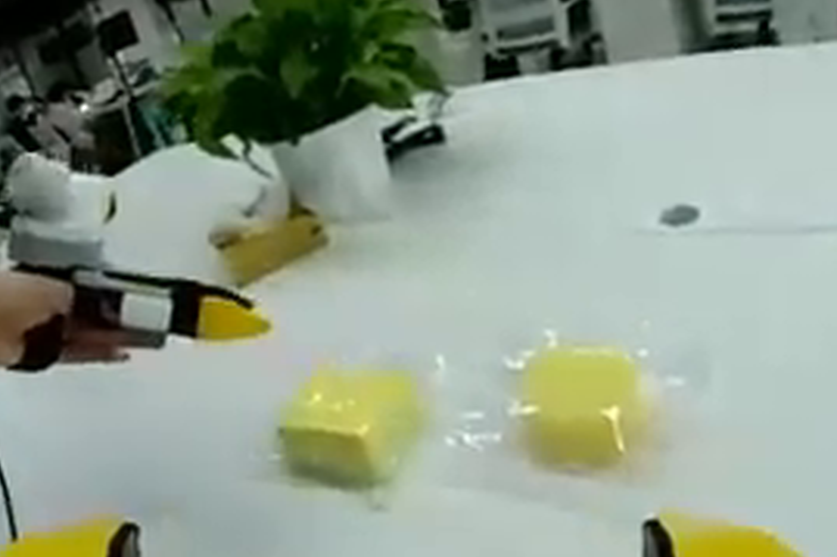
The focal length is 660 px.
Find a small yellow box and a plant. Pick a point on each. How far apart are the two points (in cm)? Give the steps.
Small yellow box: pixel (356, 421), depth ≈ 42.1 cm
Plant: pixel (312, 57), depth ≈ 77.8 cm
Difference across the image ≈ 35.0 cm
Depth difference = 77.8 - 42.1 = 35.7 cm
Distance = √(difference across the image² + depth difference²) = √(35.0² + 35.7²) = 50.0 cm
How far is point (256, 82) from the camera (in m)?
0.78
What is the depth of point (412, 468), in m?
0.42
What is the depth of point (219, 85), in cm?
79.5
